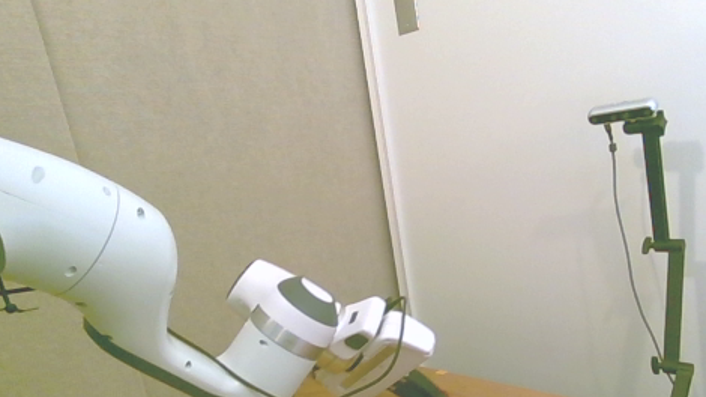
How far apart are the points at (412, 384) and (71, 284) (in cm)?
46.2
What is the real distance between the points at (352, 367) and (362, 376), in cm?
3.8
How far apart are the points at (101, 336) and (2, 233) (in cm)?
13.9
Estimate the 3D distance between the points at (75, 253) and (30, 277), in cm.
4.0
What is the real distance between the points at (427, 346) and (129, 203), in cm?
39.2
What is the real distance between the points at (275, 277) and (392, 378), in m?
0.216
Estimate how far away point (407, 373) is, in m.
0.825
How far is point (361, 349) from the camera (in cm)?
76.8
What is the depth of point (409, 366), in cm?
79.8
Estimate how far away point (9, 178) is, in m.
0.432
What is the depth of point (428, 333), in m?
0.782
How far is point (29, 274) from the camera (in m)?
0.463
